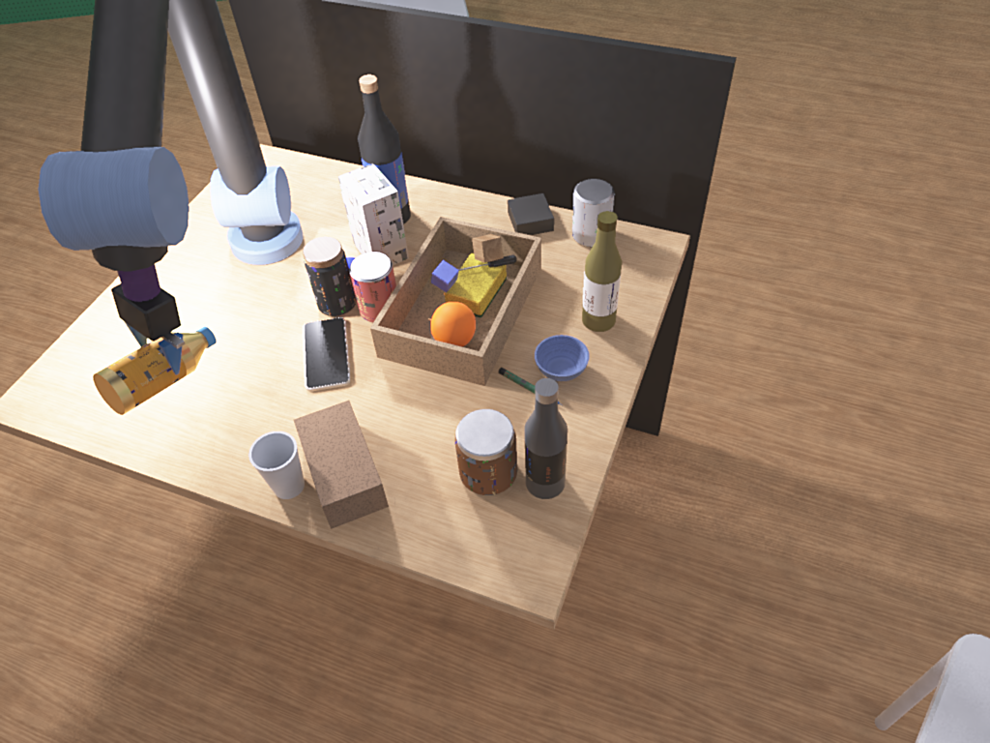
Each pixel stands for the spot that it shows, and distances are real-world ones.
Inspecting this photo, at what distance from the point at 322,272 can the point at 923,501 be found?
163.1 centimetres

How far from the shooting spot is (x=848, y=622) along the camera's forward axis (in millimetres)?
1838

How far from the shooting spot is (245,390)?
1336 mm

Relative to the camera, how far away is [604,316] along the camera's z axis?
1.357 m

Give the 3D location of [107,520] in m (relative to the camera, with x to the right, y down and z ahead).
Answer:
(-1.026, 0.393, 2.095)

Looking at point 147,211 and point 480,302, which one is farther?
point 480,302

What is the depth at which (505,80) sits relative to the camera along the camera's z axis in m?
1.532

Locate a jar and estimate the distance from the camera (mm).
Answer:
(486, 452), 1106 mm

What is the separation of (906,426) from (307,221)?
1.680m

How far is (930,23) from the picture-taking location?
3.544 meters

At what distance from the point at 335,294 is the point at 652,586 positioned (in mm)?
1067

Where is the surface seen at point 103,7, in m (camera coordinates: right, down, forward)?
(-0.467, -0.435, 0.945)

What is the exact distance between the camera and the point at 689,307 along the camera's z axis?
2498 millimetres

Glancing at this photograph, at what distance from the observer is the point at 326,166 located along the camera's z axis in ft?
5.670

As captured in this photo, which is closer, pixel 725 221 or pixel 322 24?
pixel 322 24

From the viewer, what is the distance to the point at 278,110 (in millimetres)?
1812

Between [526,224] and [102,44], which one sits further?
[526,224]

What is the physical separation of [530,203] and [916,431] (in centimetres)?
133.3

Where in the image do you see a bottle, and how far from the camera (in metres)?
(545, 443), 1.068 metres
